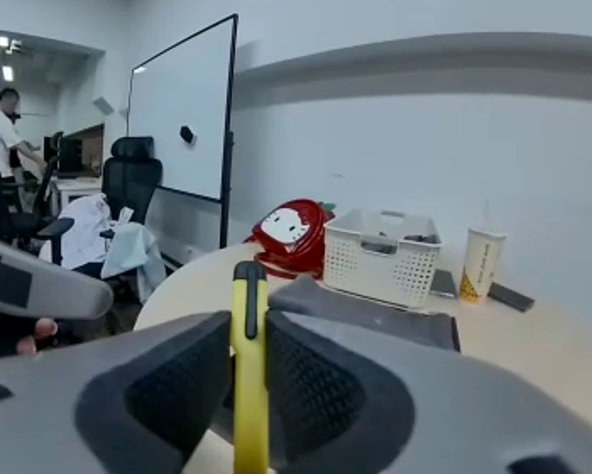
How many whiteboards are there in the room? There is one whiteboard.
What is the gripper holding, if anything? It is holding a long yellow object with a black strip on it, possibly a utility knife.
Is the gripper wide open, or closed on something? Closed on something
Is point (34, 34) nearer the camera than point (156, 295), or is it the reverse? Point (156, 295).
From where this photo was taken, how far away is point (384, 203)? It's roughly 99.9 cm from the lens.
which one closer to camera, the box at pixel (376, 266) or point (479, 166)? The box at pixel (376, 266) sits closer.
